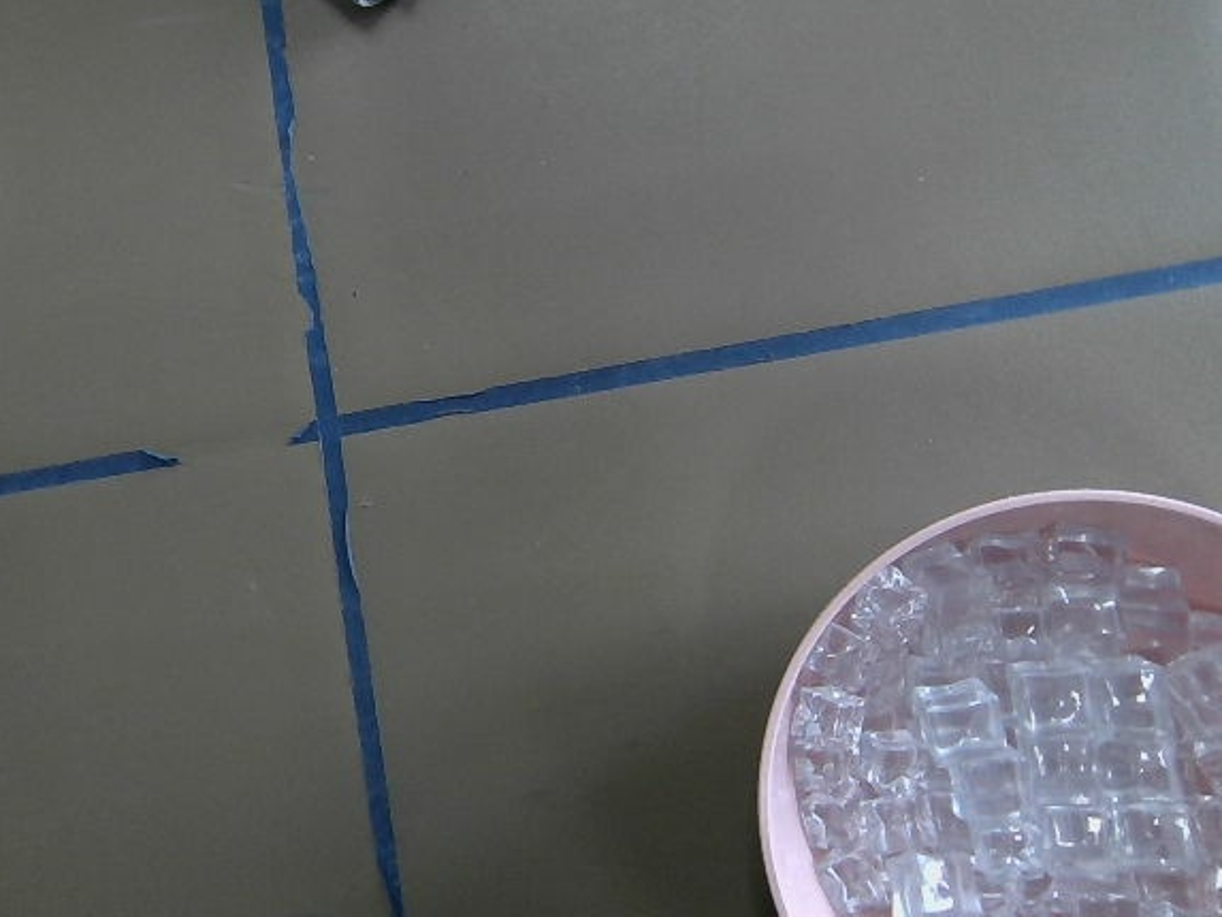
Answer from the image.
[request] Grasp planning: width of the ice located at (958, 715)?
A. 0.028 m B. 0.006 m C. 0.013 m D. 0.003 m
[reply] A
